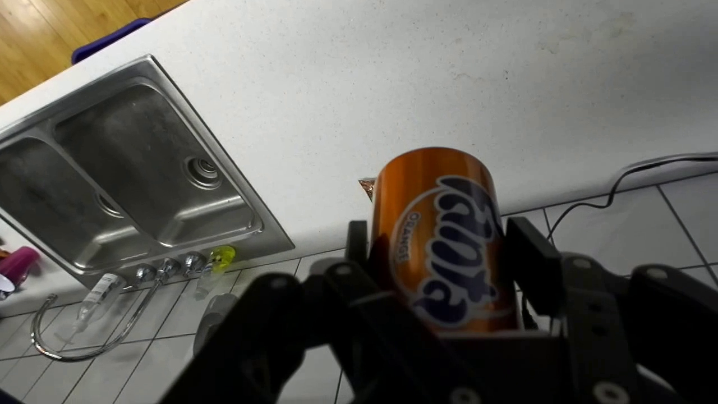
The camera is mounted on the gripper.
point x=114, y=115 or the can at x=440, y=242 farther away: point x=114, y=115
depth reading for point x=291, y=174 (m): 0.896
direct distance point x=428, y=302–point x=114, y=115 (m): 1.009
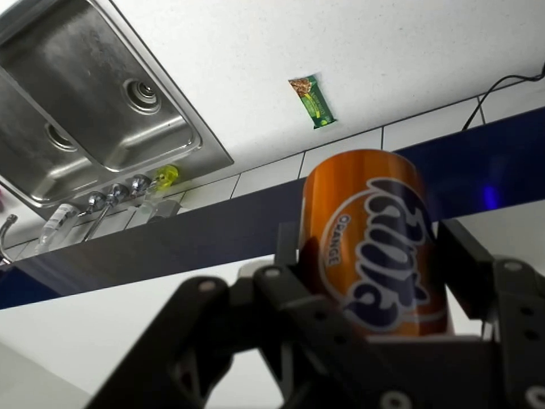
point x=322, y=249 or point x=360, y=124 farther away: point x=360, y=124
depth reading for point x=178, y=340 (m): 0.096
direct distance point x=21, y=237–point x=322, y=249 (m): 1.626
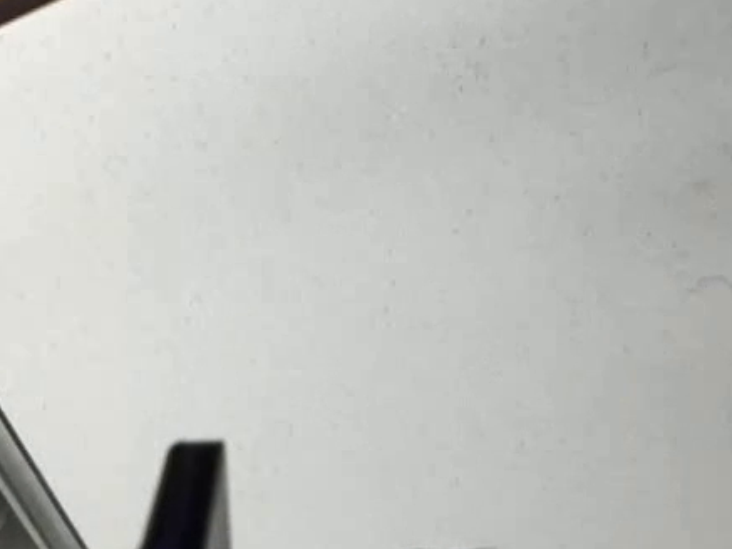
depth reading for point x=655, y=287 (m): 0.719
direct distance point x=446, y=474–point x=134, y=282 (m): 0.243
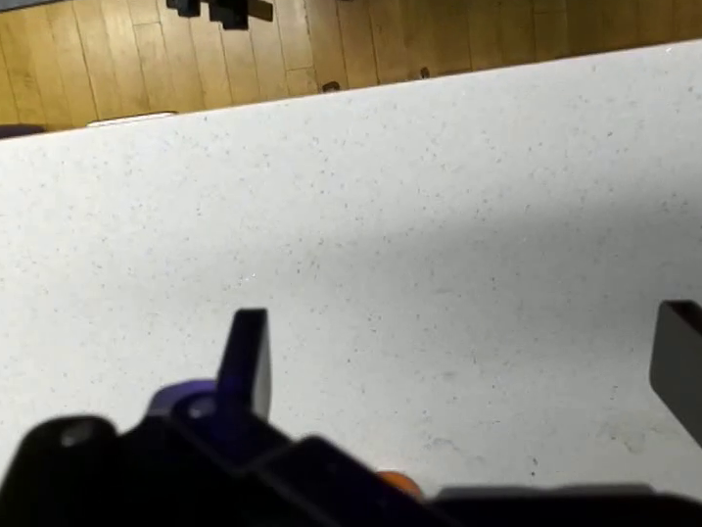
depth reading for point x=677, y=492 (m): 0.563
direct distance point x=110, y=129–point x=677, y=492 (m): 0.515
